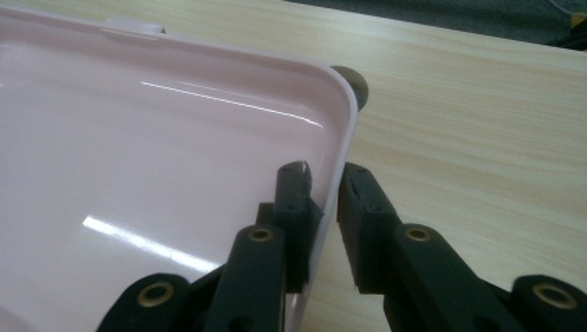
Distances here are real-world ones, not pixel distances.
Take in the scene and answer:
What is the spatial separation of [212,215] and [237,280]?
9.5 cm

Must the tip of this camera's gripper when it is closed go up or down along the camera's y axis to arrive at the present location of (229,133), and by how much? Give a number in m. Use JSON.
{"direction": "up", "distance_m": 0.025}

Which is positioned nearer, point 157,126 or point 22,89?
point 157,126

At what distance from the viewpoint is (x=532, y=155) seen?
0.195 meters

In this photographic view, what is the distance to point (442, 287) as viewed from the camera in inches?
2.11

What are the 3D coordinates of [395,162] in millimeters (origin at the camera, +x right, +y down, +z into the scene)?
(70, -2, 205)

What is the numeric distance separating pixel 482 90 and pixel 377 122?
0.079 metres

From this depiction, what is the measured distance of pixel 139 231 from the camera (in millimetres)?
148

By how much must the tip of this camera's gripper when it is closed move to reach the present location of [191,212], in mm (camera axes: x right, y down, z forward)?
(-59, 17, 38)

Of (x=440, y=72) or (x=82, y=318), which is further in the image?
(x=440, y=72)

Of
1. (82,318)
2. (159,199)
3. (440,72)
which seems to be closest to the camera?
(82,318)

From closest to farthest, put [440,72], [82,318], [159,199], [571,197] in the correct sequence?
[82,318], [159,199], [571,197], [440,72]

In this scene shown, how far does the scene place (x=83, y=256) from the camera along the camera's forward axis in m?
0.144

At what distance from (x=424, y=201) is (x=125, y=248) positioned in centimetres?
17.4

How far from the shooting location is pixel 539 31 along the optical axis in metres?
0.938

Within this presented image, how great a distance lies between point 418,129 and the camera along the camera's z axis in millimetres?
211

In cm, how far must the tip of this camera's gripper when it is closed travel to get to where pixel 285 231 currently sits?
3.9

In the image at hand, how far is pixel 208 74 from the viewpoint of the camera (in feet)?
0.557

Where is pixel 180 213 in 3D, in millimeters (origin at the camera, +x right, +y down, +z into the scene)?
(-56, 24, 151)

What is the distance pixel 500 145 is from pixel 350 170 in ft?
0.518

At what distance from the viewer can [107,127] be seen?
17.8cm

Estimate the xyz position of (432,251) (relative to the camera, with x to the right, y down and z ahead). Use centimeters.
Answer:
(3.0, 1.8, 6.4)

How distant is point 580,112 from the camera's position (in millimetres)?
200

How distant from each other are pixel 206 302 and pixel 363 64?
0.216 metres

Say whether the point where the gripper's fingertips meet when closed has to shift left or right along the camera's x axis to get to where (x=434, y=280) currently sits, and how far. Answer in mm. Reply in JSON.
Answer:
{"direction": "right", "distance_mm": 17}

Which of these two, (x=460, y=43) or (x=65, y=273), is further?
(x=460, y=43)

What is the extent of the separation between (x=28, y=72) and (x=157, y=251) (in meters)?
0.163
